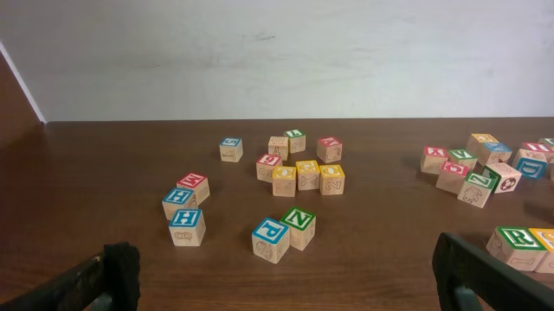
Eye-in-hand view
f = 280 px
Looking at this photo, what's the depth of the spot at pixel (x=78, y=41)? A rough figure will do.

0.55 meters

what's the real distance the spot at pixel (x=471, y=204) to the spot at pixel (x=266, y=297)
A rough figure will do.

0.29 meters

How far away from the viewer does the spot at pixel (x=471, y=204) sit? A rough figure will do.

0.37 meters

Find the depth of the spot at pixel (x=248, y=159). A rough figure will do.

0.48 meters

